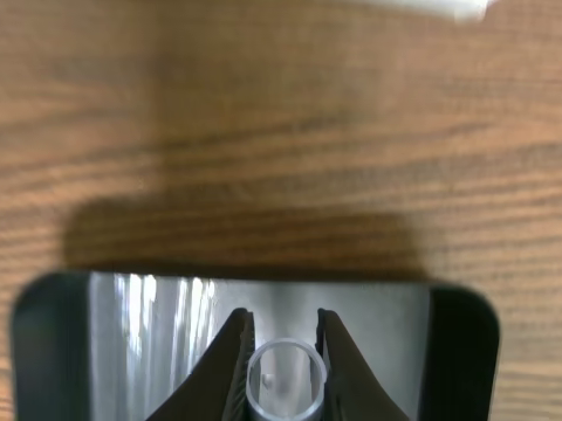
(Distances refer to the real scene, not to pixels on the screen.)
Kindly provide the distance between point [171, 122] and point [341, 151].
roughly 80 mm

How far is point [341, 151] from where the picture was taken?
roughly 181 mm

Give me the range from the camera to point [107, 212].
roughly 182 mm

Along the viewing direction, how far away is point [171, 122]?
roughly 178 mm

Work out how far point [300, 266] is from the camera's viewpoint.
roughly 186 mm

